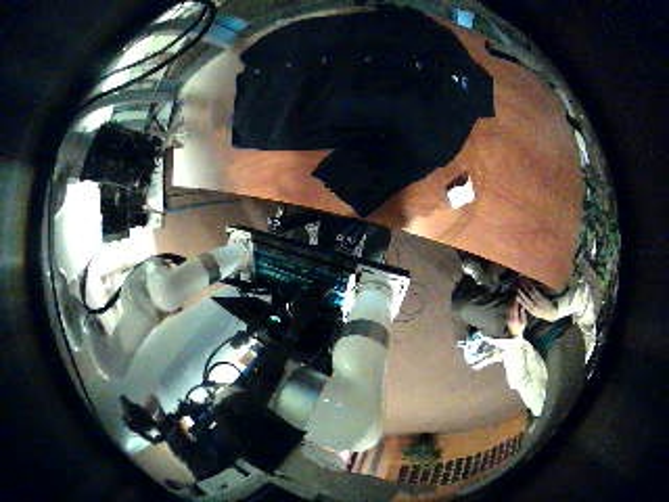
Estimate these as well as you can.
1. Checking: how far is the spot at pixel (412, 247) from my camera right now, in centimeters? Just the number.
95.3
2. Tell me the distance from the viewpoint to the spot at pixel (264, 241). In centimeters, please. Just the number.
46.5
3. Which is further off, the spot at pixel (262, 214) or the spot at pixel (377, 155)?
spot at pixel (262, 214)
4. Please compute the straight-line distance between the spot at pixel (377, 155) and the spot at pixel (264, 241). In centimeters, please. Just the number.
38.5
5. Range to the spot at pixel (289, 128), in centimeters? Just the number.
27.1
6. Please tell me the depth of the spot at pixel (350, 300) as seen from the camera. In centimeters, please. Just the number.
40.3
